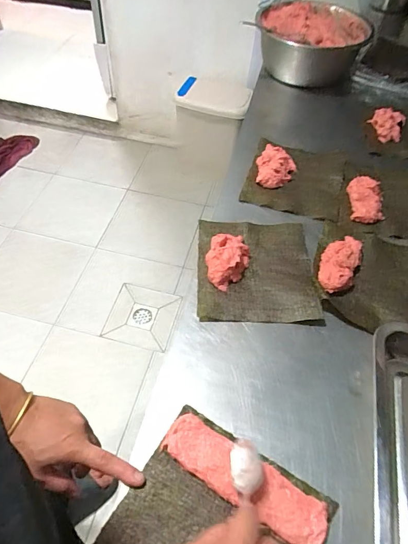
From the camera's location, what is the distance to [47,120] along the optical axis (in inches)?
84.94

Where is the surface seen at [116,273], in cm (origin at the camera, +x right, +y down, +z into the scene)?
(-35.6, 0.5, 159.0)

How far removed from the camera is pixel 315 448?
1.569ft

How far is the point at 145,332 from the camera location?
1471 mm

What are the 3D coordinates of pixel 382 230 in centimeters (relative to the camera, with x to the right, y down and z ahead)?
(32.2, -7.4, 70.7)

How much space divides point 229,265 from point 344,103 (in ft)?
2.340

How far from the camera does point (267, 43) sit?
0.964 m

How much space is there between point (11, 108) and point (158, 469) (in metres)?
2.310

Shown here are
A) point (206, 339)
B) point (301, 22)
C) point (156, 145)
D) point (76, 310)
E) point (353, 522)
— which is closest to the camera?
point (353, 522)

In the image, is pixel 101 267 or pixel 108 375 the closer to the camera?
pixel 108 375

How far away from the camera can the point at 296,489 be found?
445mm

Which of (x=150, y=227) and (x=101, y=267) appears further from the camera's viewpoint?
(x=150, y=227)

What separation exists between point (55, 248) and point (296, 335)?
4.561 feet

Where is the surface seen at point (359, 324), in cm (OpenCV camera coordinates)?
(23.1, 7.8, 58.6)

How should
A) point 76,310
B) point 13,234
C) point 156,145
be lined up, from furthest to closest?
point 156,145 > point 13,234 > point 76,310

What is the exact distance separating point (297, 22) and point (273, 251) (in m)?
0.766

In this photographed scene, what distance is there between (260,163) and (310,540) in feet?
2.025

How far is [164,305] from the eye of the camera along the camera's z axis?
1.534 metres

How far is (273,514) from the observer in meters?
0.427

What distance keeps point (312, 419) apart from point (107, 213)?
1.529 metres

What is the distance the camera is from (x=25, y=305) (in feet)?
4.924

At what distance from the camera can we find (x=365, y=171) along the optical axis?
2.637 ft

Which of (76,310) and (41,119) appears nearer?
(76,310)
